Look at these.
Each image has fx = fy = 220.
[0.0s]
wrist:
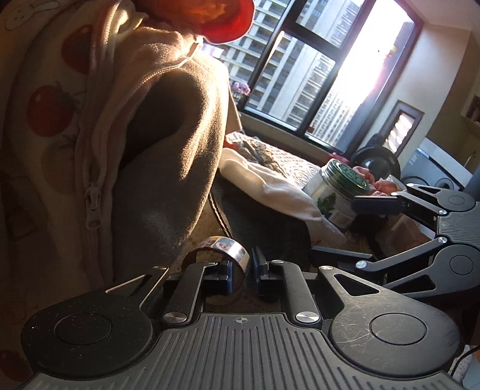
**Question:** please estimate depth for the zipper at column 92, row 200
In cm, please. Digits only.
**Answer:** 6.7

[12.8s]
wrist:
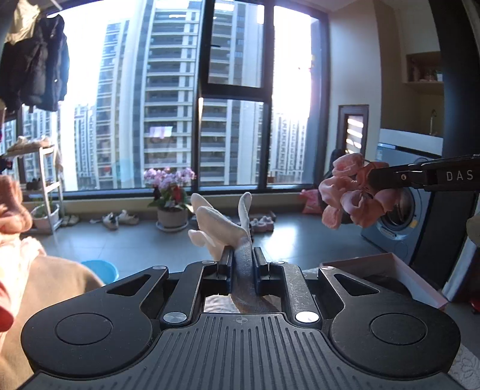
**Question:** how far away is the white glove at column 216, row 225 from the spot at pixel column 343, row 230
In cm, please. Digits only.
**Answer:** 197.0

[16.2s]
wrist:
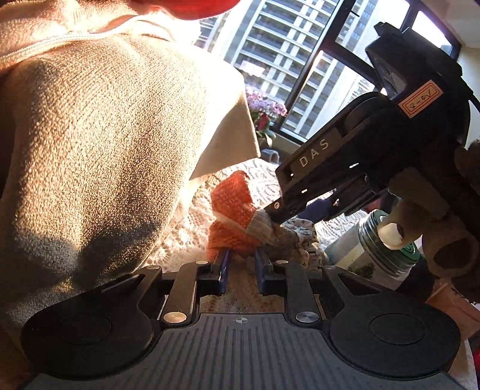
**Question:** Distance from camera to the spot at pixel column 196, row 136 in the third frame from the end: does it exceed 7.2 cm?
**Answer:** Yes.

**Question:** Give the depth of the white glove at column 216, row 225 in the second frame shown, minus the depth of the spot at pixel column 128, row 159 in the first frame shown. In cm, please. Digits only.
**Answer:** 6.0

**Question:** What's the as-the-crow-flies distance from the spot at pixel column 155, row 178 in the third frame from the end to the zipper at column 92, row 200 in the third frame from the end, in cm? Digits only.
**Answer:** 3.3

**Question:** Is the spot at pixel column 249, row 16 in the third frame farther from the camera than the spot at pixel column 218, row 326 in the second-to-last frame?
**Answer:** Yes.

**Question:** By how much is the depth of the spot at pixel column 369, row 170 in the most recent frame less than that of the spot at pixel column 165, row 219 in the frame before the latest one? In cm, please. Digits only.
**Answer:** 162.7

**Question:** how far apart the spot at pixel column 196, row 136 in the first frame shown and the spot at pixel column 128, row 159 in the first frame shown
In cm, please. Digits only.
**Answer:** 3.3

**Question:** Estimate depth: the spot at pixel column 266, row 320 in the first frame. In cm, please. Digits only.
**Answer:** 5.8

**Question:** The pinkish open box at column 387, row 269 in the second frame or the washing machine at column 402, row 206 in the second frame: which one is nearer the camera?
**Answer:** pinkish open box

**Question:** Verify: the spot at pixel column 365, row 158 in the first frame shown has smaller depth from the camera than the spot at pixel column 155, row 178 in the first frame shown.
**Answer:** No.

